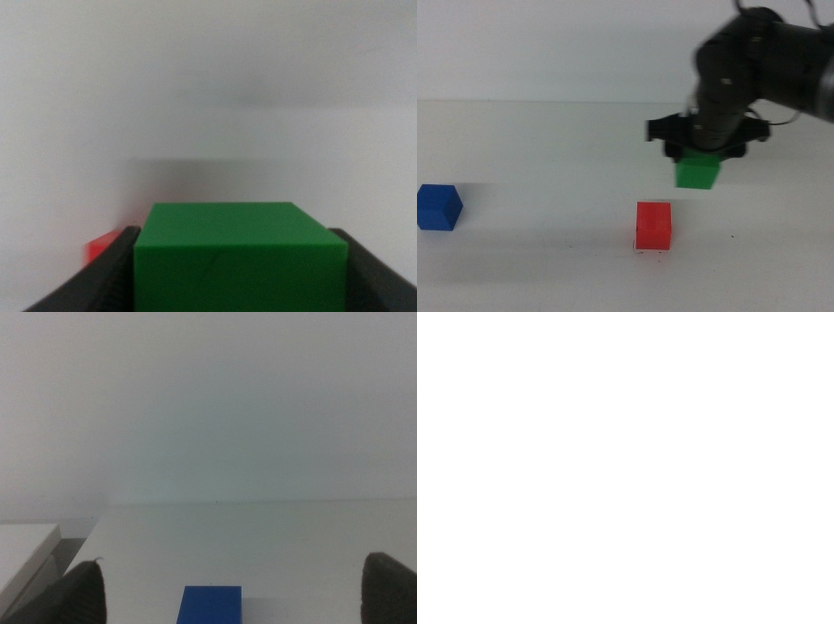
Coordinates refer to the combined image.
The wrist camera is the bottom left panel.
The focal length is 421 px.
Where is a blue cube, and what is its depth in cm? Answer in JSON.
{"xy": [211, 613], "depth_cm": 34.9}
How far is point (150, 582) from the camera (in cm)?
47.7
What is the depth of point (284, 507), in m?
0.634
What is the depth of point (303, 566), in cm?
49.4
